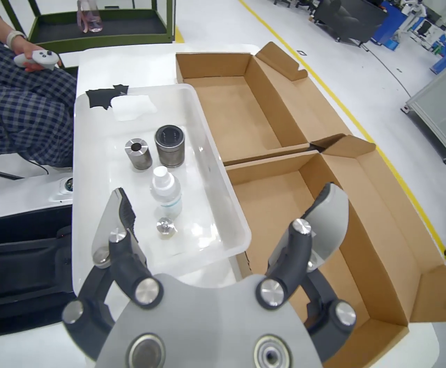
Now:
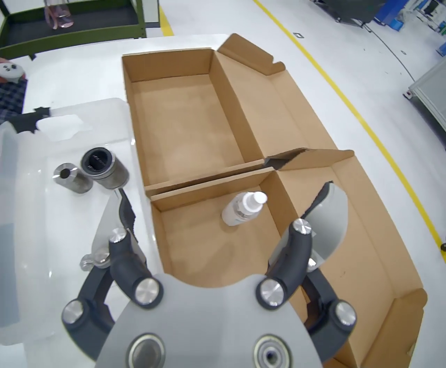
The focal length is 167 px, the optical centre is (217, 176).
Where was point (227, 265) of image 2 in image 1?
[279, 238]
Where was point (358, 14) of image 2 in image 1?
[356, 34]
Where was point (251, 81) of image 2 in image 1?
[283, 83]
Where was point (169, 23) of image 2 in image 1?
[182, 37]
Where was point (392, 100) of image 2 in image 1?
[390, 113]
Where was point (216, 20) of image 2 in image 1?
[226, 37]
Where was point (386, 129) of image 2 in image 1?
[386, 140]
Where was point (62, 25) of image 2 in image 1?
[91, 30]
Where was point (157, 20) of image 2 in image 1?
[173, 34]
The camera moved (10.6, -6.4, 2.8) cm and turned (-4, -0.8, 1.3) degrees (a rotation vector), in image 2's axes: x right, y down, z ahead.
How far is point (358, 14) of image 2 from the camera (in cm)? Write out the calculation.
Match in image 1: (356, 34)
Lens distortion: too large to triangulate
Depth ≈ 252.2 cm
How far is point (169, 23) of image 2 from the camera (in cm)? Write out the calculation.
Match in image 1: (182, 37)
Lens distortion: too large to triangulate
Depth ≈ 162.4 cm
